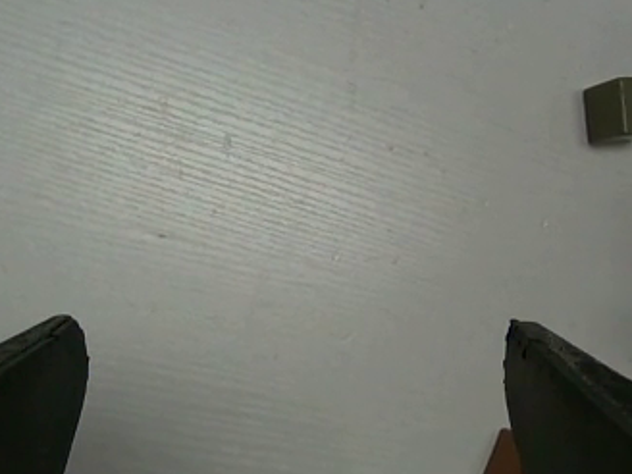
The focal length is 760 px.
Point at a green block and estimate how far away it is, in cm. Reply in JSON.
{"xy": [627, 108], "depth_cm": 37.1}
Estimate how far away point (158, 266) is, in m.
0.337
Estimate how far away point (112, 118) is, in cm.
33.3
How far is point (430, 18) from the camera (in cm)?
37.5
